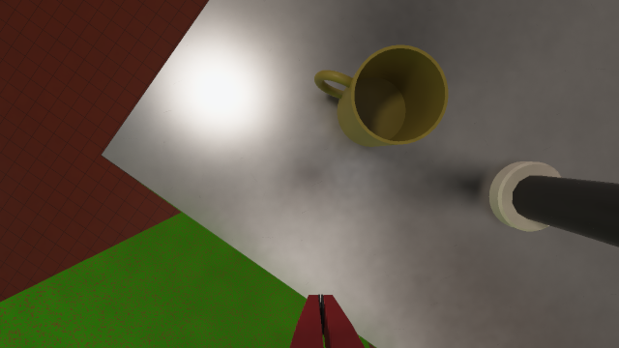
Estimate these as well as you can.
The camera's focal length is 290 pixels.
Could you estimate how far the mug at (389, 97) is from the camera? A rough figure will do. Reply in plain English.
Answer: It's roughly 0.37m from the lens.
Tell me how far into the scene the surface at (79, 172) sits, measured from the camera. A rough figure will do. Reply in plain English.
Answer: Maybe 1.06m.
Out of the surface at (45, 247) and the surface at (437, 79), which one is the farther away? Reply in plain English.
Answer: the surface at (45, 247)
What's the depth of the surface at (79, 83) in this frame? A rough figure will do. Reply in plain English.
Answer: Roughly 1.04m from the viewpoint.
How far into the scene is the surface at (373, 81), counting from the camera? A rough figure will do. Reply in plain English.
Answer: It's roughly 0.37m from the lens.
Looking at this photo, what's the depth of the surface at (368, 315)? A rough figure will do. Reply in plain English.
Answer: The camera is 0.39m from the surface at (368, 315).
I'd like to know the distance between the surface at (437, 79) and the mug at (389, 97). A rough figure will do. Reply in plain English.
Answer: About 0.10m.
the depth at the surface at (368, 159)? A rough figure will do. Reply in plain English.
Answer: Around 0.38m.
